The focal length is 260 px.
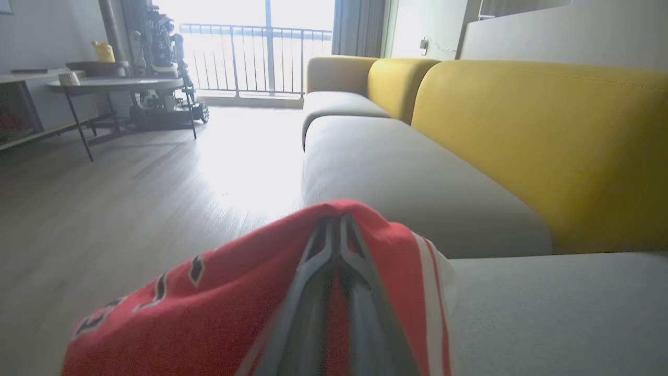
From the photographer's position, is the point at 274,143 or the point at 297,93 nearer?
the point at 274,143

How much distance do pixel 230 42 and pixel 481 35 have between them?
305.1 centimetres

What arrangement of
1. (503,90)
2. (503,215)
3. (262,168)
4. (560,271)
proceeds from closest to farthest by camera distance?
(560,271), (503,215), (503,90), (262,168)

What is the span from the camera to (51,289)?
0.748 m

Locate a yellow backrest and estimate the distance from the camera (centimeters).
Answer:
[547, 141], 63.4 centimeters

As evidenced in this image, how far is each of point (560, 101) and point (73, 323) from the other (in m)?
1.411

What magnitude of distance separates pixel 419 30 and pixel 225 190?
1991mm

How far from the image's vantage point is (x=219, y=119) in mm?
2730

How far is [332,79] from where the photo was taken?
2510mm

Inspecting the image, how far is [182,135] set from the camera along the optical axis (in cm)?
215.3

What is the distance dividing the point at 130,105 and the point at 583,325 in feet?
10.730

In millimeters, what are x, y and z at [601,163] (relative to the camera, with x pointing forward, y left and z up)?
(512, -562, 75)

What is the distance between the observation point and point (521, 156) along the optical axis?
0.711m

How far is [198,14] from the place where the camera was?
304.1cm

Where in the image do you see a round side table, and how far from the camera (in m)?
[114, 86], 1.539 m

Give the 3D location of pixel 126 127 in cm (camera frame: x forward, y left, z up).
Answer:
(220.9, 184.7, 64.0)

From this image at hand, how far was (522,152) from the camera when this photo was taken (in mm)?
708

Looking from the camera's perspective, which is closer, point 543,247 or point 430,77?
point 543,247

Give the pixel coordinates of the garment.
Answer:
[219,292]

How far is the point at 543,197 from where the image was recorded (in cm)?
64.1
